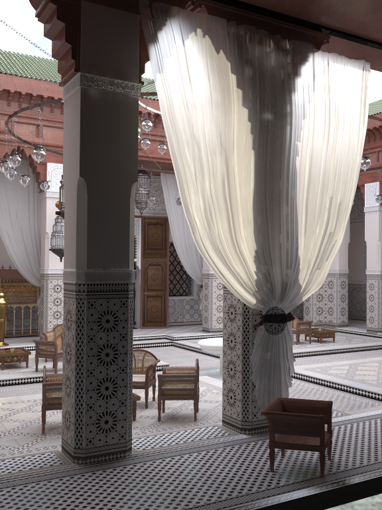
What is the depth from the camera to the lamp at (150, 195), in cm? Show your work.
Edges: (151, 169), (154, 203)
Actual span across the line of sight ~ 34.5 cm
Apparent span = sqrt((154 - 151)**2 + (203 - 169)**2) = 34 px
Focal length ~ 590 px
Distance from the camera = focal length * actual span / apparent span = 590 * 34.5 / 34 = 598.7 cm
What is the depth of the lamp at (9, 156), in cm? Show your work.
Edges: (12, 136), (11, 181)
Actual span across the line of sight ~ 33.2 cm
Apparent span = sqrt((12 - 11)**2 + (181 - 136)**2) = 45 px
Distance from the camera = focal length * actual span / apparent span = 590 * 33.2 / 45 = 435.3 cm
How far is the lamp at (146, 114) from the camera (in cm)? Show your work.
Edges: (151, 81), (147, 132)
Actual span across the line of sight ~ 37.5 cm
Apparent span = sqrt((151 - 147)**2 + (132 - 81)**2) = 51 px
Distance from the camera = focal length * actual span / apparent span = 590 * 37.5 / 51 = 433.8 cm
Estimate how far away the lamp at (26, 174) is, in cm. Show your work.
Edges: (23, 148), (25, 186)
Actual span across the line of sight ~ 30.7 cm
Apparent span = sqrt((25 - 23)**2 + (186 - 148)**2) = 38 px
Distance from the camera = focal length * actual span / apparent span = 590 * 30.7 / 38 = 476.7 cm
